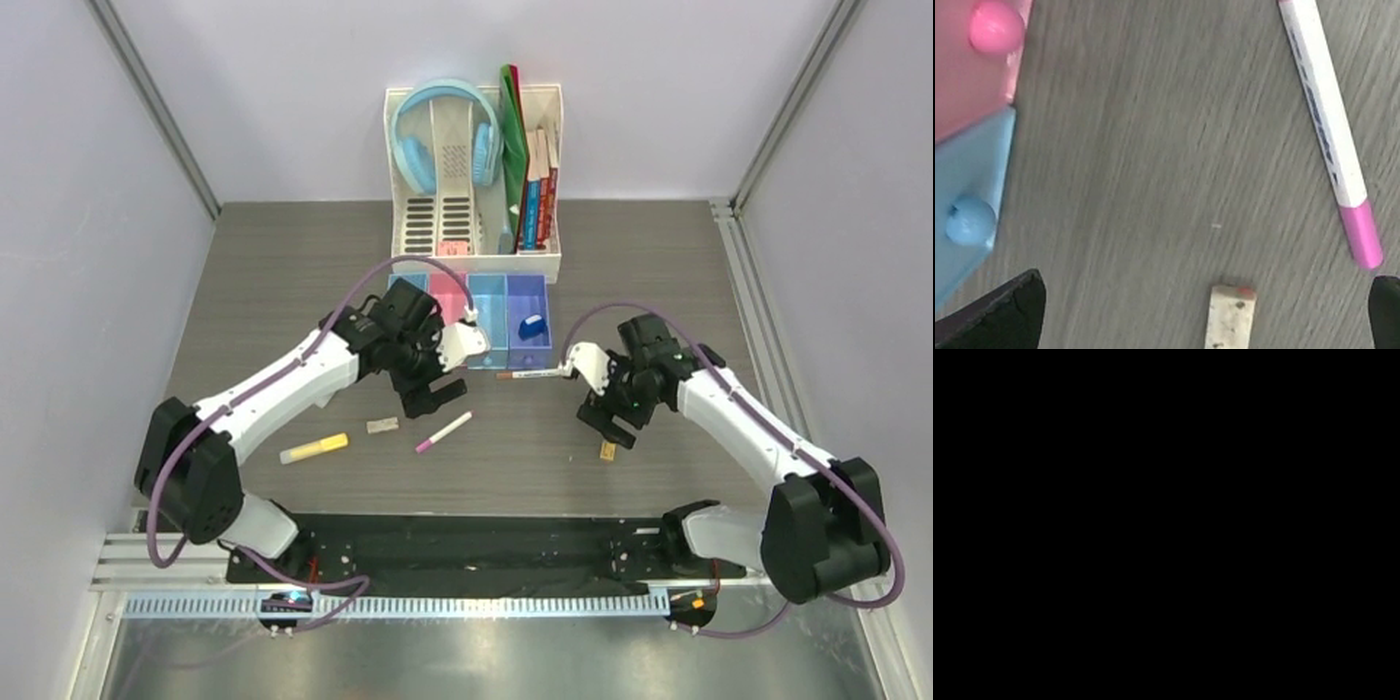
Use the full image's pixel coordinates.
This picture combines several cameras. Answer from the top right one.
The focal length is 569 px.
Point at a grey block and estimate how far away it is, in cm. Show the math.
Pixel: (1227, 339)
Opposite edges: (1206, 337), (1249, 344)
Size in the image = √((1249 - 1206)² + (344 - 337)²) = 44 px
Physical size ≈ 2.0 cm
Depth = focal length · physical size / size in the image = 569 · 2.0 / 44 = 25.9 cm
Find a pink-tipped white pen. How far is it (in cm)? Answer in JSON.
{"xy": [1328, 143], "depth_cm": 22.9}
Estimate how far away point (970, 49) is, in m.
0.187
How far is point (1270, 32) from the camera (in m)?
0.222
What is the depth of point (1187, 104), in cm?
23.4
